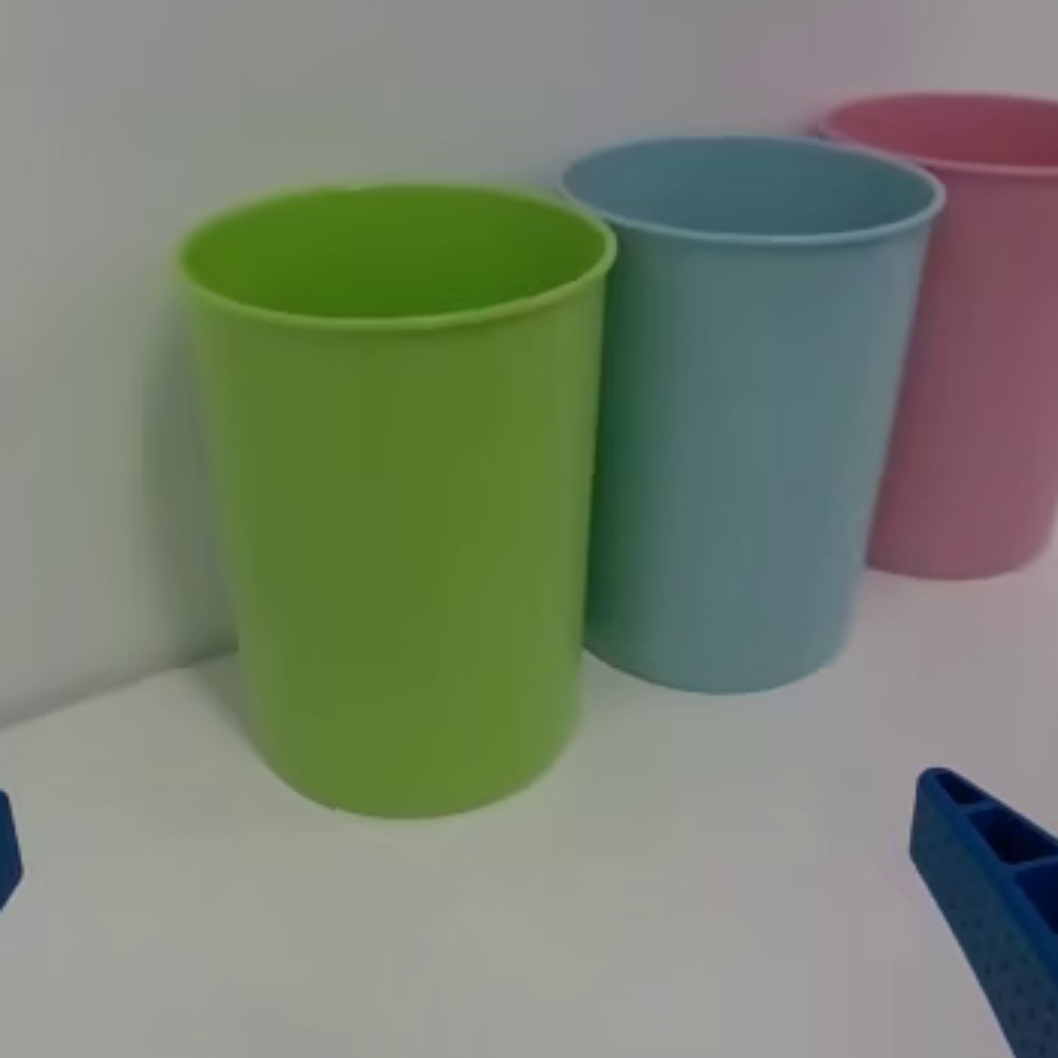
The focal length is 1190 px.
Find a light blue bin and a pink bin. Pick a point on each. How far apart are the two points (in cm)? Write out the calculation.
Light blue bin: pixel (748, 418), depth ≈ 49.1 cm
Pink bin: pixel (996, 340), depth ≈ 57.0 cm
Offset across the image ≈ 14.4 cm
Depth offset = 57.0 − 49.1 = 7.9 cm
Straight-line distance = √(offset across the image² + depth offset²) = √(14.4² + 7.9²) = 16.4 cm
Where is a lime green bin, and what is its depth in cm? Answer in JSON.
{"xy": [397, 506], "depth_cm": 41.8}
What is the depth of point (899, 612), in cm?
61.9
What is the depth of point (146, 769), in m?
0.522
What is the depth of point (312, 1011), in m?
0.415
